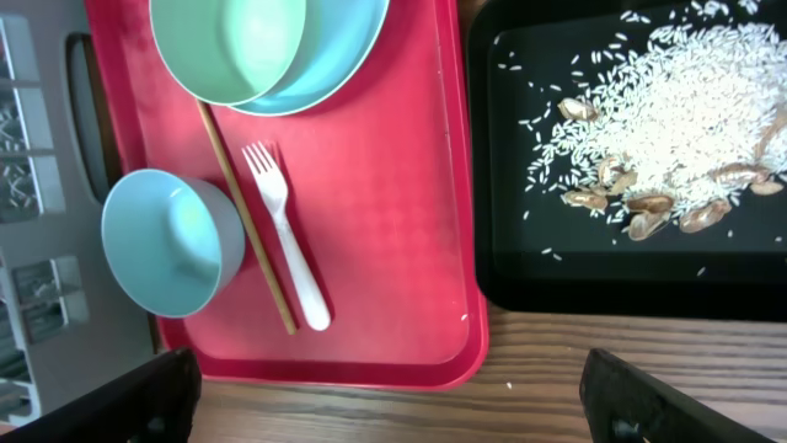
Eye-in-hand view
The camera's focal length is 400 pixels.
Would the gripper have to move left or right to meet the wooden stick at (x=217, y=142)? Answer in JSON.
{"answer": "left"}
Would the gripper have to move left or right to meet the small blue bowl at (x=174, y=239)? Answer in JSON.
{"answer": "left"}
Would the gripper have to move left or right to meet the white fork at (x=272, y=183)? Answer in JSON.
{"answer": "left"}
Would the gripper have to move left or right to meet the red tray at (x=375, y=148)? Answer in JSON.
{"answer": "left"}
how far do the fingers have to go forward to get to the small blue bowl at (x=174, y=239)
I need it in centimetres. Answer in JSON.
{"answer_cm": 24.8}
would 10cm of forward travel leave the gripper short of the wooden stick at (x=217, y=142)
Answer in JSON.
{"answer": true}
